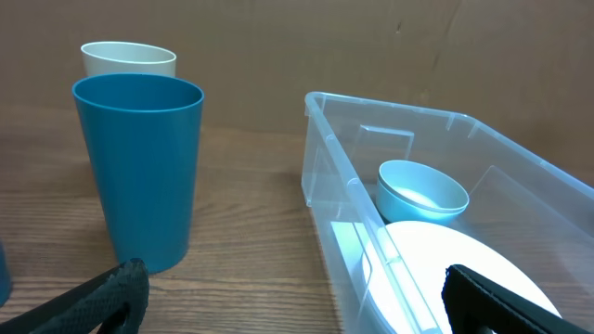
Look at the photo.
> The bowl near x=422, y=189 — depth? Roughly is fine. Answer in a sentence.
It's roughly 457mm from the lens.
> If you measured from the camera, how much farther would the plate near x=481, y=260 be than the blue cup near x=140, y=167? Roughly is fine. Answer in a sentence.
It's 119mm deeper.
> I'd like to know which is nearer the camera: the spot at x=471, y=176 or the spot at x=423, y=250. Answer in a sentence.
The spot at x=423, y=250 sits closer.
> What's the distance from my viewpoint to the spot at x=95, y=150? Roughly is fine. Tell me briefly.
Maybe 214mm.
